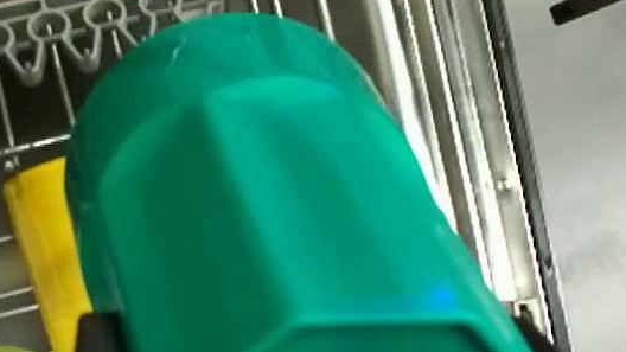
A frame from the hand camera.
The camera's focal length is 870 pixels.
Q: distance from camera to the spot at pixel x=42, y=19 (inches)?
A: Roughly 11.6 in.
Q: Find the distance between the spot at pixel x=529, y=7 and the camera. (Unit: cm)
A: Estimated at 117.4 cm.
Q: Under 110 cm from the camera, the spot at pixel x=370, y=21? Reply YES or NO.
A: YES
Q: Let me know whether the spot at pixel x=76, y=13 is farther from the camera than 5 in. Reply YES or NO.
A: YES
